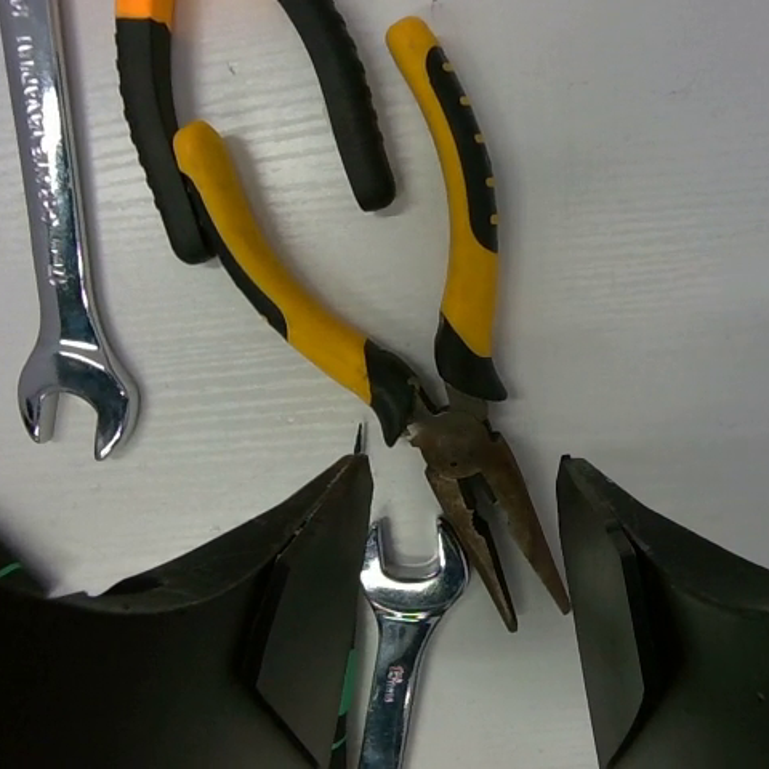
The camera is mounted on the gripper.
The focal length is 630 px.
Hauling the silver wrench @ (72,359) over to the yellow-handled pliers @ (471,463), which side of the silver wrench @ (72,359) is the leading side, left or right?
right

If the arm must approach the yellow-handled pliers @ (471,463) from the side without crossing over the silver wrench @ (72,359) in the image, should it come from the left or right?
right

